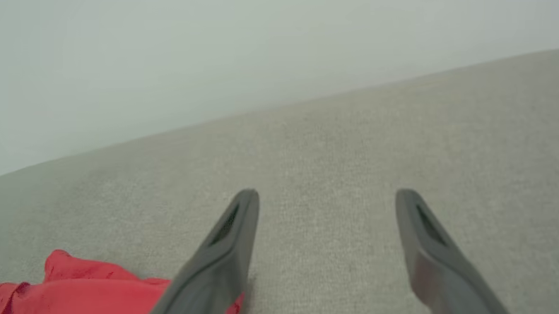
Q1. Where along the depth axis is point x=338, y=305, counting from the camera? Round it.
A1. about 9 in

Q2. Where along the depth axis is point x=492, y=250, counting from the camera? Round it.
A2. about 8 in

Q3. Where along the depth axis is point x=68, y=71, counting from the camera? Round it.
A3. about 29 in

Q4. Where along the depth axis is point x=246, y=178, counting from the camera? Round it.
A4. about 14 in

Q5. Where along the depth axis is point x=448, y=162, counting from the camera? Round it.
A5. about 11 in

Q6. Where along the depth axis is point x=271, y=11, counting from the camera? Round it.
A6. about 23 in

